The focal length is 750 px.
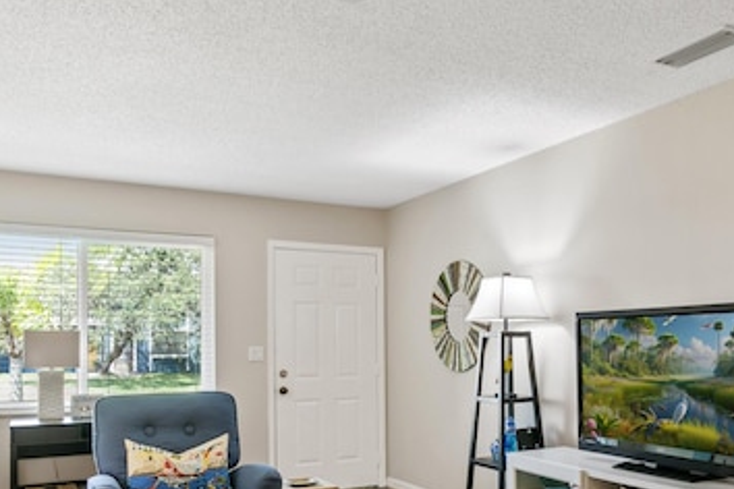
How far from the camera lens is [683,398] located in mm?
3037

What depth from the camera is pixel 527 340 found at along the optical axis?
443 cm

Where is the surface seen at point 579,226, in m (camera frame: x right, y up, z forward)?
(1.21, 0.10, 4.17)

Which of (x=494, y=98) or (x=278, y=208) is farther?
(x=278, y=208)

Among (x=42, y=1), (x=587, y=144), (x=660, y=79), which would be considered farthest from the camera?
(x=587, y=144)

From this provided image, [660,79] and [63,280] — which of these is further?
[63,280]

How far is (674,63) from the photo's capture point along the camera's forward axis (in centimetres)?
310

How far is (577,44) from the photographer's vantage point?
2.95m

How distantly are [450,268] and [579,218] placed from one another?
4.69 feet

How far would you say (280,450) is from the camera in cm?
585

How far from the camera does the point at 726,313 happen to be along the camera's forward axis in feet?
9.42

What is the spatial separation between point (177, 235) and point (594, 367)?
11.1 ft

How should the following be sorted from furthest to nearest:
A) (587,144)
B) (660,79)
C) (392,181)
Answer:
1. (392,181)
2. (587,144)
3. (660,79)

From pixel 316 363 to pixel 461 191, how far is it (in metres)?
1.87

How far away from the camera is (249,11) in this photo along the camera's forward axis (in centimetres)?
277

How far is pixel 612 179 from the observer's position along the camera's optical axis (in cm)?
394

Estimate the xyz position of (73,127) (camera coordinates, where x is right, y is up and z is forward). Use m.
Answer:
(-1.53, 0.61, 4.21)

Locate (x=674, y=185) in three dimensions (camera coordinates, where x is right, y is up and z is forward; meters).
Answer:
(1.50, 0.29, 3.55)

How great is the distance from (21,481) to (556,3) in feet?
14.6

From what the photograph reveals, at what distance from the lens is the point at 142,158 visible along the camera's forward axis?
16.0 ft

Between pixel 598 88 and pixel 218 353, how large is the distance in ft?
11.6

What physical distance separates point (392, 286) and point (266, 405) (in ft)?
4.64
